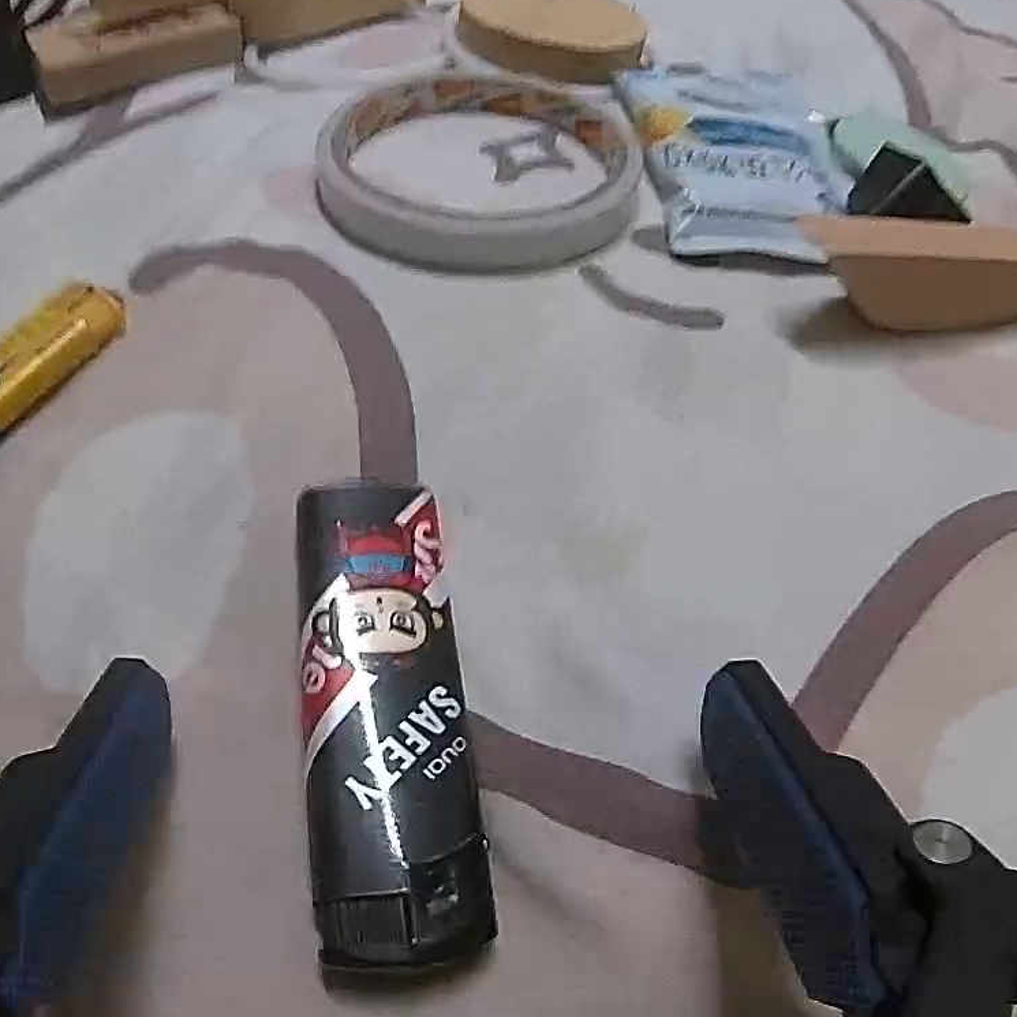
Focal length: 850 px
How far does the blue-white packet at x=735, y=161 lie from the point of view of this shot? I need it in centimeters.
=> Approx. 21.8 cm
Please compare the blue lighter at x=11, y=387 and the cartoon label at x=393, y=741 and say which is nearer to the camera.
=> The cartoon label
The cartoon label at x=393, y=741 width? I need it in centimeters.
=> Approx. 2.4 cm
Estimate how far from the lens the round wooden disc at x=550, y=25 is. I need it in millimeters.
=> Approx. 255 mm
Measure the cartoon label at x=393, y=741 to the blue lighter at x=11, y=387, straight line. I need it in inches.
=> Approx. 4.3 in
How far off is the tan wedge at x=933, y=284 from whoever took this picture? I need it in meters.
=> Approx. 0.179 m
